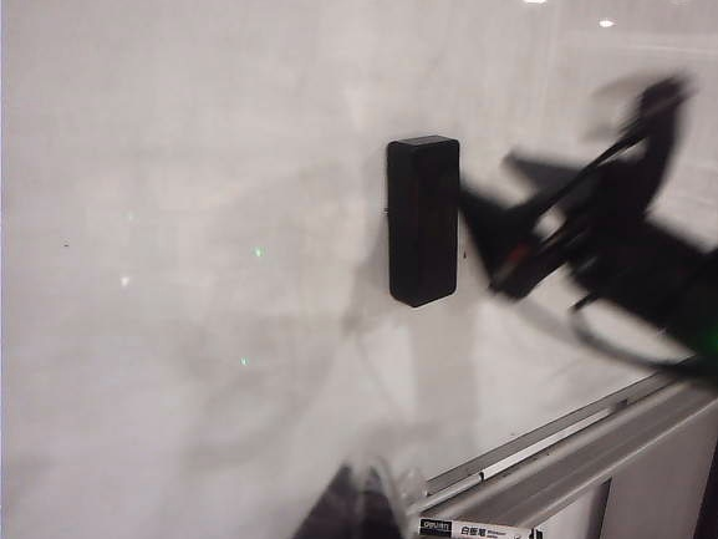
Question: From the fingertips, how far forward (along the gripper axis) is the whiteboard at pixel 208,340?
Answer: 22.7 cm

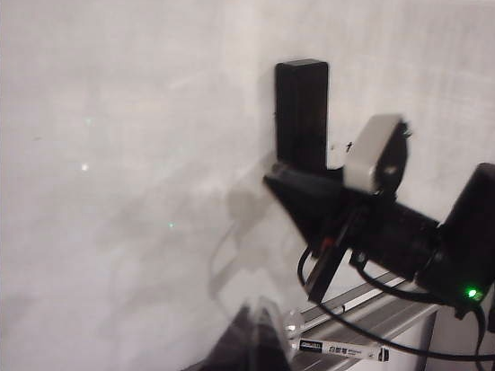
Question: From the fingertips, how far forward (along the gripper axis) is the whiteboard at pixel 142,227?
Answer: 21.9 cm

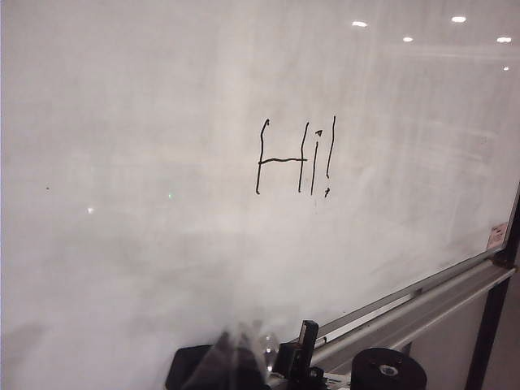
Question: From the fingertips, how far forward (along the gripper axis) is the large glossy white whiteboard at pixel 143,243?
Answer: 22.5 cm

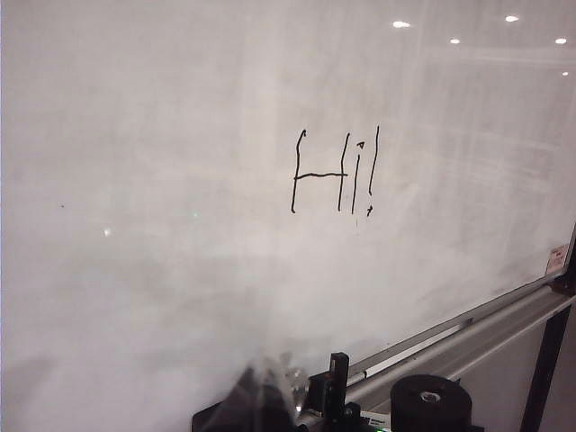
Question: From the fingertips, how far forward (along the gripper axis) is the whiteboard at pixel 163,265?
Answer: 22.5 cm

